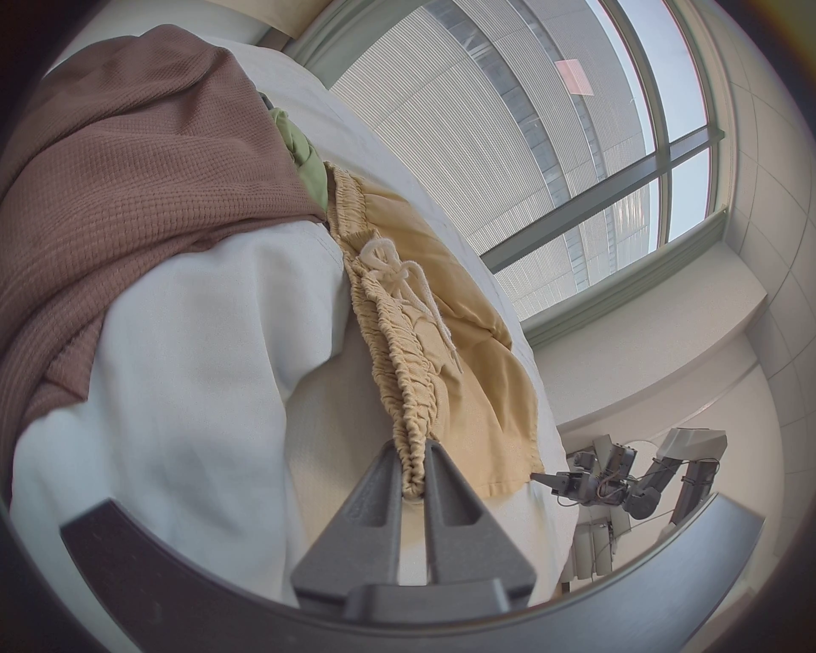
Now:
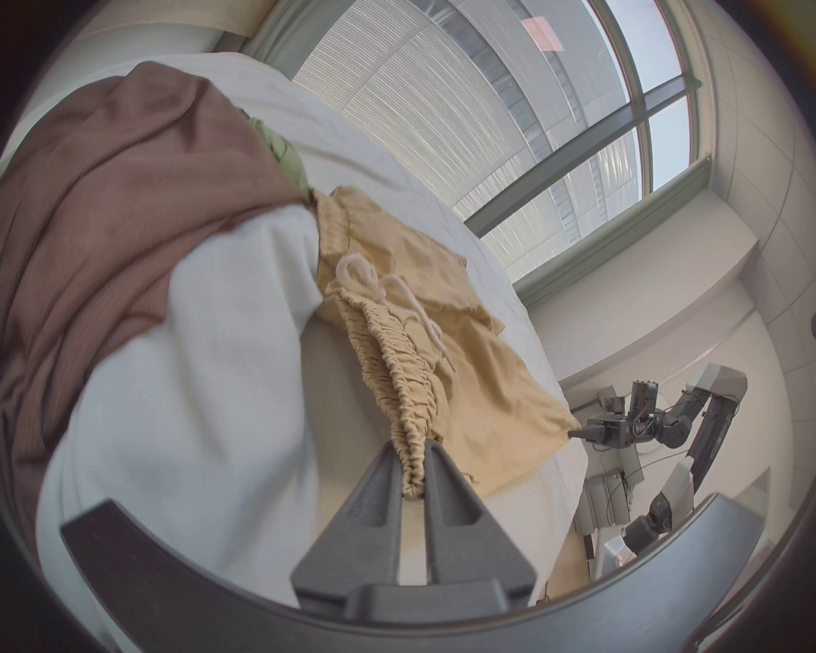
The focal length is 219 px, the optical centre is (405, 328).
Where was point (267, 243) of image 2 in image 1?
[253, 269]
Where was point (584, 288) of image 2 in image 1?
[587, 333]
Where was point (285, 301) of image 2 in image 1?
[271, 363]
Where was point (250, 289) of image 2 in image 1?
[218, 348]
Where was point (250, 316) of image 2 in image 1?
[214, 393]
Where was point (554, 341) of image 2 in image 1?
[552, 384]
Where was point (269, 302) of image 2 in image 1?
[246, 369]
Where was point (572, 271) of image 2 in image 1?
[577, 315]
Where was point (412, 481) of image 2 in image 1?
on the gripper
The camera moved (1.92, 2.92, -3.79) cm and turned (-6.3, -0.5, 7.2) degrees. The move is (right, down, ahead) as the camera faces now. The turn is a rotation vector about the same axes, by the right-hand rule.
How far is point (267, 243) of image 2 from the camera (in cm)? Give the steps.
Same point in image 1: (253, 269)
Lens distortion: too large to triangulate
Estimated depth ≈ 11.6 cm
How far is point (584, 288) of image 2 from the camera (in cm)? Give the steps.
Same point in image 1: (587, 333)
Lens distortion: too large to triangulate
Estimated depth ≈ 165.7 cm
